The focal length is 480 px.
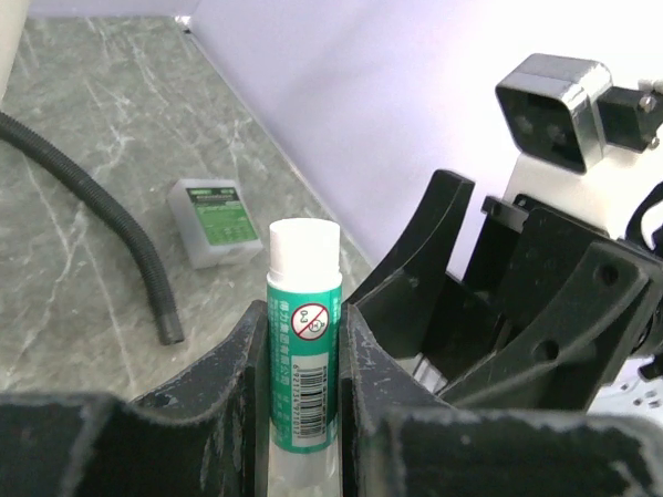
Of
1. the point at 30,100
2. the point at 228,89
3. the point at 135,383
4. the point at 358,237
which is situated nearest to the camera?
the point at 135,383

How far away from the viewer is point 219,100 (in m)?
0.775

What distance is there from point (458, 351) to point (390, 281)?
0.167 feet

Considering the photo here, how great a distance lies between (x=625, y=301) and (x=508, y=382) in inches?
1.86

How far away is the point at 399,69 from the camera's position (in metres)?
0.721

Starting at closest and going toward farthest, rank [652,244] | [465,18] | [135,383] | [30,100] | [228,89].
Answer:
1. [652,244]
2. [135,383]
3. [30,100]
4. [465,18]
5. [228,89]

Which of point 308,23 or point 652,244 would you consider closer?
point 652,244

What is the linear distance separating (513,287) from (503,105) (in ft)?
0.262

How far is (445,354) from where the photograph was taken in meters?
0.241

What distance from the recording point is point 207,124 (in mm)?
728

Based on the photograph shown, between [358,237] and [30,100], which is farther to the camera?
[358,237]

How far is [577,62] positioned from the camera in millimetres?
184

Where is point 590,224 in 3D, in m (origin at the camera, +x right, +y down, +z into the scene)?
(0.106, -0.010, 0.195)

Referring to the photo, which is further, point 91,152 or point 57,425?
point 91,152

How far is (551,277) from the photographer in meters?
0.195

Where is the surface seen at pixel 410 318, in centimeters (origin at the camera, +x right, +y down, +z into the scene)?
(4.0, 3.5, 24.0)

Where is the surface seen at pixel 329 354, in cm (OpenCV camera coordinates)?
(-0.1, 2.7, 12.1)

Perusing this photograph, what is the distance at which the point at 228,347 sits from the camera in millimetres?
103

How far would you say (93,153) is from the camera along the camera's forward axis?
22.36 inches

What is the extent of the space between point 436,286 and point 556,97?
10.2 centimetres

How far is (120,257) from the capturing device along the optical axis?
1.715 feet

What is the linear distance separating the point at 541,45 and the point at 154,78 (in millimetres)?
540

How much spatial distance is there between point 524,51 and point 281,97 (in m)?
0.396
